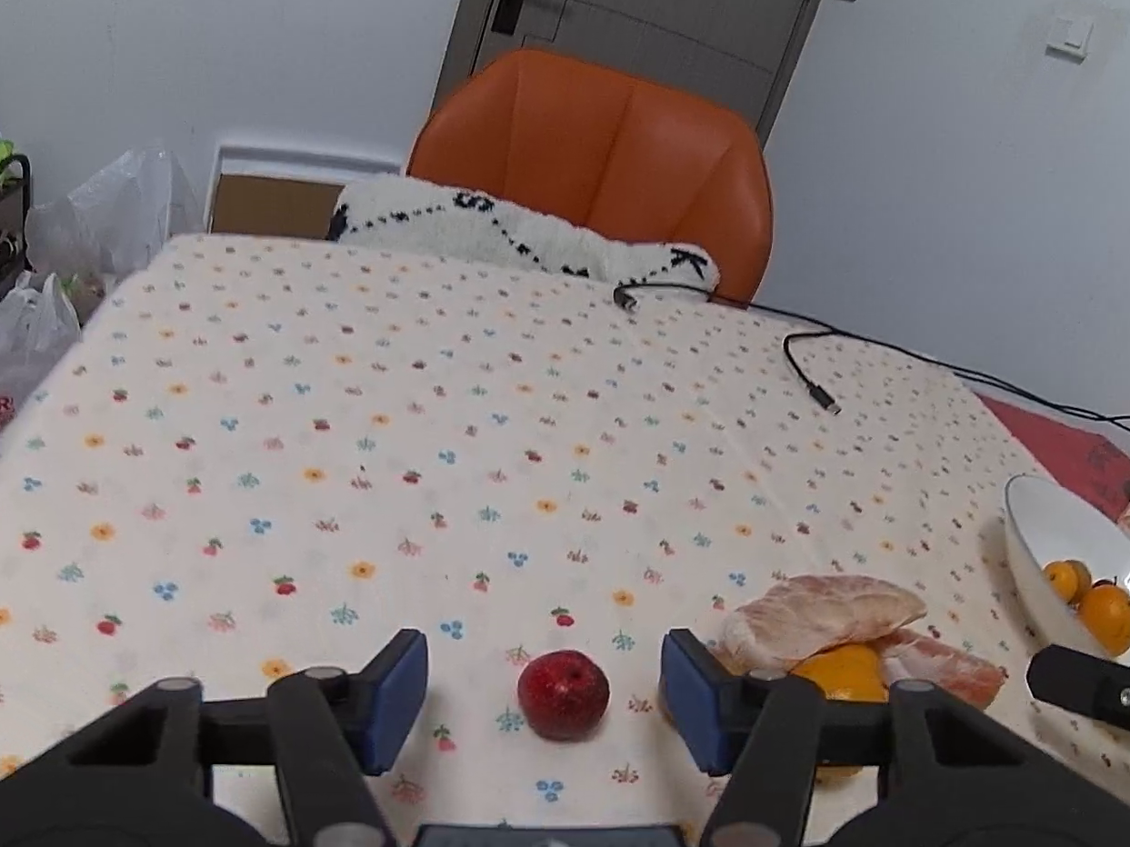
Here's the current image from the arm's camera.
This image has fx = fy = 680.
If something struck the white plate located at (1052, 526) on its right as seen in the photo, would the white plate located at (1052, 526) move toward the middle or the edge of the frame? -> the middle
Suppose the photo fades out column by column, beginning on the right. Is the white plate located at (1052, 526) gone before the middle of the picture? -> yes
